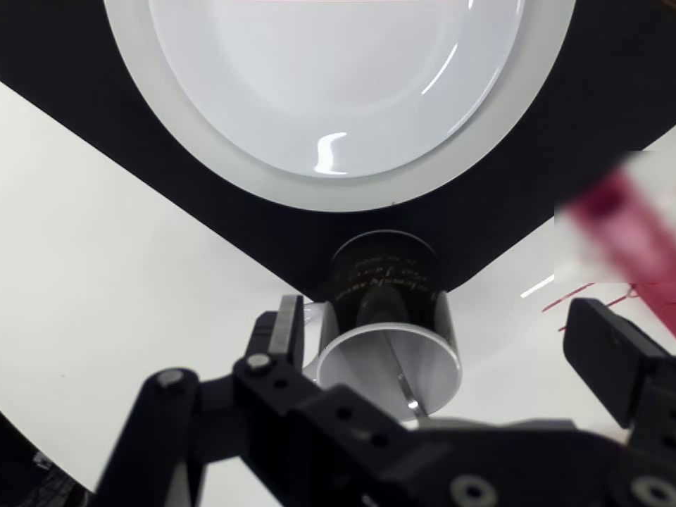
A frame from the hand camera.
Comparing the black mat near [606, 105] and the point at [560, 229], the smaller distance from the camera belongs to the black mat near [606, 105].
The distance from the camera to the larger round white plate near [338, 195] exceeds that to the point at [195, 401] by 0.213 metres.
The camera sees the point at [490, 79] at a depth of 0.274 metres.
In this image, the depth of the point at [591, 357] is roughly 0.148 metres.
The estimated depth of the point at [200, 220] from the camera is 0.355 metres.
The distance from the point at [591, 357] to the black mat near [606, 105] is 0.216 metres.
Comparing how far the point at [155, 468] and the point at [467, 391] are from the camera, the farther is the point at [467, 391].
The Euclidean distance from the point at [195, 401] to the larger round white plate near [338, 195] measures 0.226 metres.
